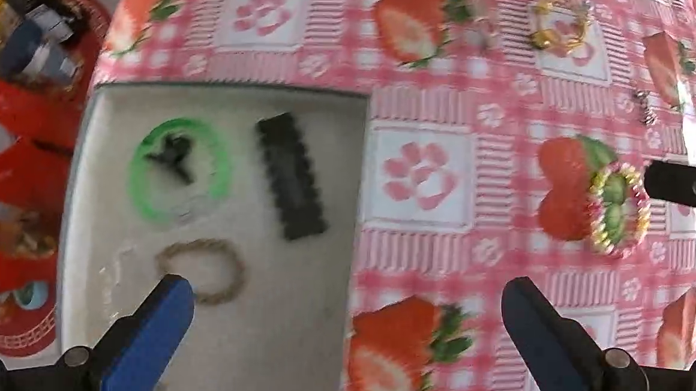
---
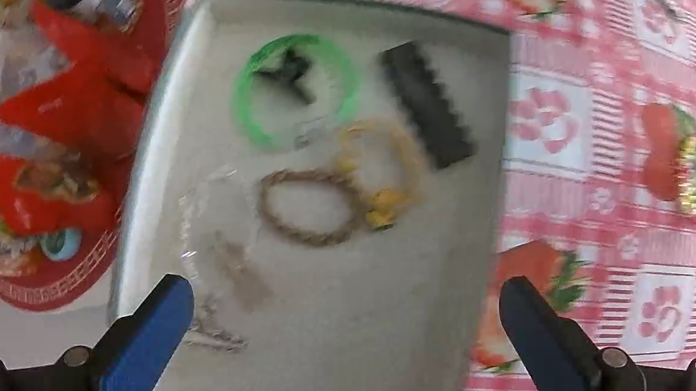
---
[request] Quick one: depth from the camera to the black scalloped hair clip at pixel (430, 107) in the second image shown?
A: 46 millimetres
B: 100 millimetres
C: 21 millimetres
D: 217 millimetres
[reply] D
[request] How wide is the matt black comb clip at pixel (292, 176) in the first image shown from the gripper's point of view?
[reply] 31 millimetres
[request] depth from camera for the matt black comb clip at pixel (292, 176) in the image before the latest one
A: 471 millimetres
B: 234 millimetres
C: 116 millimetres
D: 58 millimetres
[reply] B
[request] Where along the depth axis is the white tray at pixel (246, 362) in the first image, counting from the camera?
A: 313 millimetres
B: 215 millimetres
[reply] B
